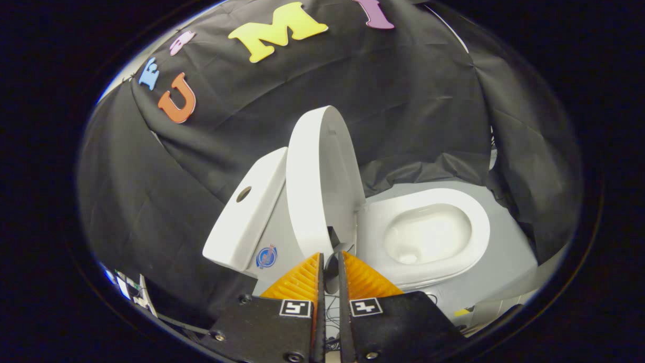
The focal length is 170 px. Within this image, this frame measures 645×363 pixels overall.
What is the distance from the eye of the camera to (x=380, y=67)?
0.568 meters

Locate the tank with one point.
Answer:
(245, 208)

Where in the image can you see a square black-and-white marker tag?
(295, 308)

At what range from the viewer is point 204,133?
2.370ft

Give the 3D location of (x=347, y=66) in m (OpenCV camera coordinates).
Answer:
(0.102, -0.593, 0.577)

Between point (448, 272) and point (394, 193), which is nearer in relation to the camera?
point (448, 272)

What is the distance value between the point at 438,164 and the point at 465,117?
1.329 feet

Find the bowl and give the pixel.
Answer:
(429,234)

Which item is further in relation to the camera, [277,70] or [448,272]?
[277,70]

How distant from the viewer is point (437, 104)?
64.2 cm

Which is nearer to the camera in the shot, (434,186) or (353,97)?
(353,97)

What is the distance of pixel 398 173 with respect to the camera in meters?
1.048

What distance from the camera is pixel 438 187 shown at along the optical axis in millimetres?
892

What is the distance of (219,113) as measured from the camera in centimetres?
67.6

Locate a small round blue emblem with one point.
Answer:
(266, 256)

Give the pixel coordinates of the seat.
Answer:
(481, 227)

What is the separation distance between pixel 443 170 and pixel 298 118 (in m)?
0.942

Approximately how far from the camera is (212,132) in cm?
73.4

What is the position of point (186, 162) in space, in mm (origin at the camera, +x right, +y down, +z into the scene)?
(-801, -135, 749)

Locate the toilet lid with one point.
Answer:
[318,179]

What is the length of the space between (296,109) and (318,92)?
14.1 centimetres

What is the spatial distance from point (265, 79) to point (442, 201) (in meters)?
0.868

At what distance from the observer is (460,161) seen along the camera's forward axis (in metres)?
0.793
